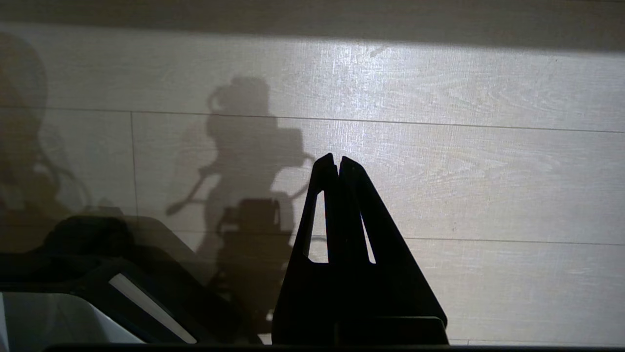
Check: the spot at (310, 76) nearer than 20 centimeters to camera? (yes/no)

no

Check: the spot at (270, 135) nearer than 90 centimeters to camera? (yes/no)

yes

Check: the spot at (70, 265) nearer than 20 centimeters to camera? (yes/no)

no

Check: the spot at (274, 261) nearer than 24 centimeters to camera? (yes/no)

no

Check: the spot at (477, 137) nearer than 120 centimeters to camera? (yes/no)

yes

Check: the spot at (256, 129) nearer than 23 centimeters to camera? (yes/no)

no

